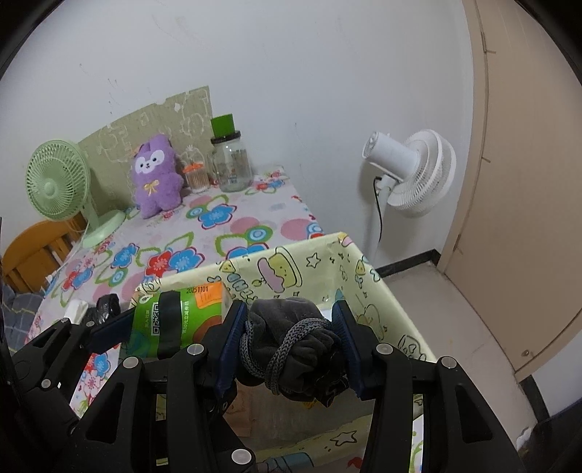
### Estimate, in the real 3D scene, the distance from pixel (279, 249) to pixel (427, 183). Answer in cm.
49.4 cm

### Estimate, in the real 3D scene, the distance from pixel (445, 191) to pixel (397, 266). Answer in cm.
74.8 cm

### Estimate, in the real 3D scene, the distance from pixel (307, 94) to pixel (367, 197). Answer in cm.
44.2 cm

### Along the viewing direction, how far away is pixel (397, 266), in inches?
44.9 in

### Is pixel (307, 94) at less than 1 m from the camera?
yep

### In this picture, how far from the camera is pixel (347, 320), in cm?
9.5 cm

